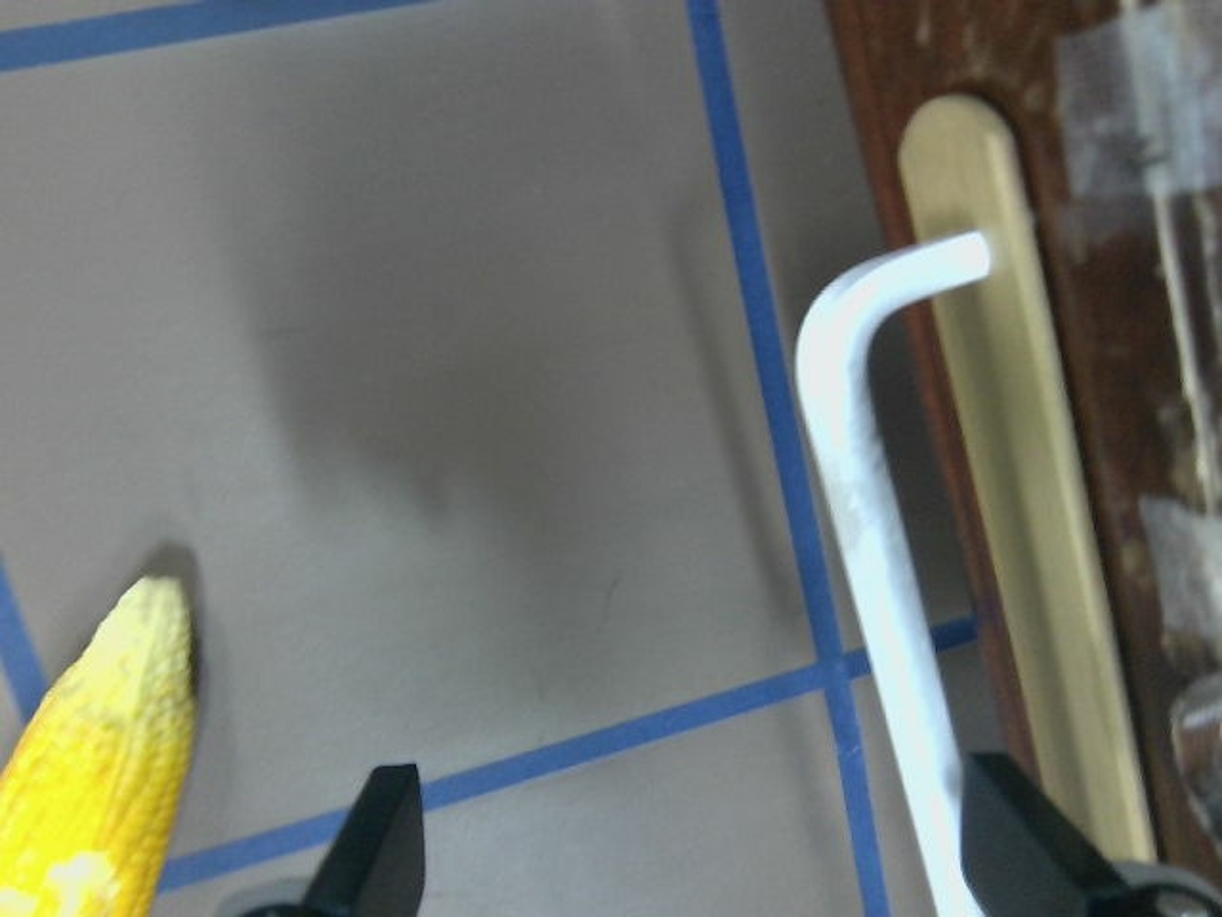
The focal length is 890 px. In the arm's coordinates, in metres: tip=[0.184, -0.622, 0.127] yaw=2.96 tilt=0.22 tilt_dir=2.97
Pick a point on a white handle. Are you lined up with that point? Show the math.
White handle: pixel (842, 323)
Where the gripper would land: (569, 596)
Gap right in the picture ~ 0.023 m
Gap up in the picture ~ 0.080 m
Picture right, in the arm's axes = (cos(yaw), sin(yaw)) = (cos(2.96), sin(2.96)) = (-0.984, 0.181)
Picture up, in the arm's axes = (-sin(yaw), cos(yaw)) = (-0.181, -0.984)
Move = gap right * picture right + gap up * picture up = 0.023 * (-0.984, 0.181) + 0.080 * (-0.181, -0.984) = (-0.037, -0.075) m
Goal = tip + move = (0.184, -0.622) + (-0.037, -0.075) = (0.147, -0.697) m
Length of the move = sqrt((-0.037)**2 + (-0.075)**2) = 0.084 m
Lined up (within 0.02 m)? 0.084 >= 0.02, so no
